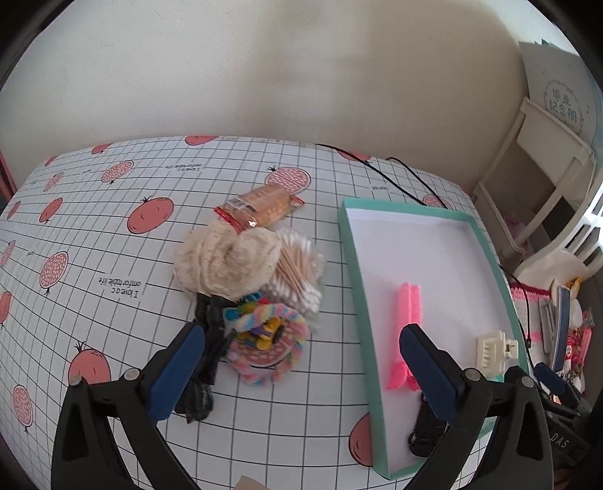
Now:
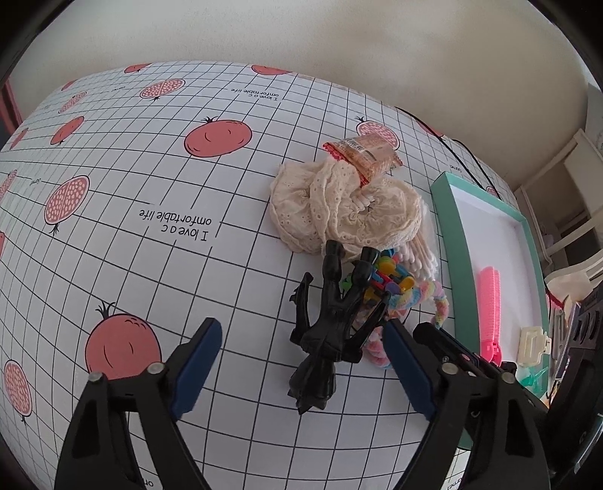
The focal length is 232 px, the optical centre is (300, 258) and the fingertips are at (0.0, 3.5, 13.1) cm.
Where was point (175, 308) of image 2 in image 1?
[118, 344]
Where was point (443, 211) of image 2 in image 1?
[345, 238]
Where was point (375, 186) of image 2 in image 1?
[236, 242]
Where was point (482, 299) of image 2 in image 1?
[400, 318]
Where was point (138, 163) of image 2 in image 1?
[98, 241]
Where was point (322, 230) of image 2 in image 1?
[198, 285]
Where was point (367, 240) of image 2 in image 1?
[230, 289]
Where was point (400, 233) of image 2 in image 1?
[250, 280]
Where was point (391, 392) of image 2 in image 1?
[280, 415]
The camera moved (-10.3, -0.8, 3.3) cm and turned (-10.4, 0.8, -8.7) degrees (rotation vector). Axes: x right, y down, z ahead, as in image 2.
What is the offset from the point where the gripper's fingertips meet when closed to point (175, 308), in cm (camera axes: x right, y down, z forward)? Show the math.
Match in image 1: (118, 344)
Lens distortion: too large to triangulate
Estimated depth ≈ 13.6 cm
Right of the camera ≈ -8.3 cm
Down from the camera ≈ 3.3 cm
Offset = (right, down, depth) - fingertips = (-8.3, 3.3, 13.6) - (0.0, 3.5, 13.1) = (-8.3, -0.2, 0.5) cm
Between the fingers? no
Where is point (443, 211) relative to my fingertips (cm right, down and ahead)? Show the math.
Match in image 1: (345, 238)
Lens distortion: too large to triangulate
Estimated depth ≈ 21.3 cm
Right of the camera ≈ 15.6 cm
Down from the camera ≈ -5.2 cm
Offset = (right, down, depth) - fingertips = (15.6, -5.2, 21.3) - (0.0, 3.5, 13.1) = (15.6, -8.7, 8.2) cm
Between the fingers? no
